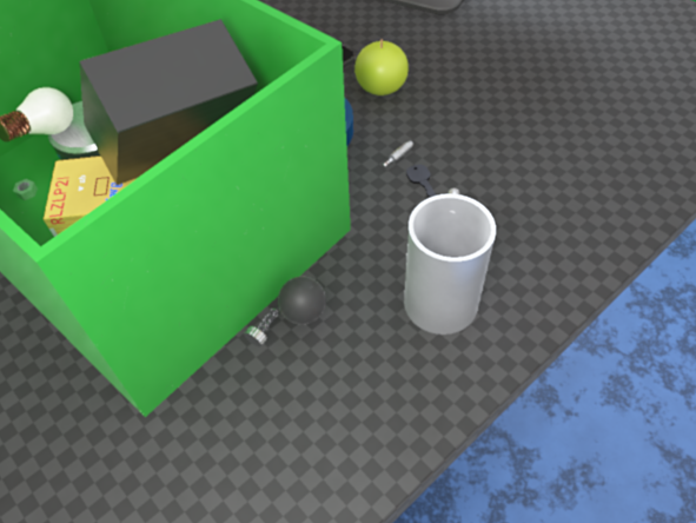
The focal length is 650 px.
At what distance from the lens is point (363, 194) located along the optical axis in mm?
683

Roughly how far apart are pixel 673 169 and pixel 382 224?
314 millimetres

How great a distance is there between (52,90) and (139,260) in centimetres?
34.2

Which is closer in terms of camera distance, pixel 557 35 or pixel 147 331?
pixel 147 331

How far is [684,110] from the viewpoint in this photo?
2.433 ft

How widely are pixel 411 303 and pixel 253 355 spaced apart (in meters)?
0.146

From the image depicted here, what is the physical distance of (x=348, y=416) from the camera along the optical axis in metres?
0.541

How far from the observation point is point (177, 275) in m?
0.476

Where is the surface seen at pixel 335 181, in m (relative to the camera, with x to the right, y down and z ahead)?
(-0.012, -0.071, 0.581)

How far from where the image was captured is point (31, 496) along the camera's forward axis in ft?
1.676

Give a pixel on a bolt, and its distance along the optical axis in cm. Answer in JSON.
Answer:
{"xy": [258, 332], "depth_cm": 56.9}

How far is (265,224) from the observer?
1.740 feet

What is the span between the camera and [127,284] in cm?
43.9

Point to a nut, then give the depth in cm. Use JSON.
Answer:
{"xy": [25, 190], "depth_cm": 68.6}

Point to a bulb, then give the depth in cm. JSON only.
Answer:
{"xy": [35, 116], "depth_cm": 65.9}

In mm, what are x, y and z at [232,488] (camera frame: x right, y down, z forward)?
(-89, 175, 510)

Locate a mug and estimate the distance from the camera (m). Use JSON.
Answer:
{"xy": [444, 279], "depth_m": 0.515}

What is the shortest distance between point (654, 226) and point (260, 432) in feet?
1.392

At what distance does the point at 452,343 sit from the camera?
0.577m
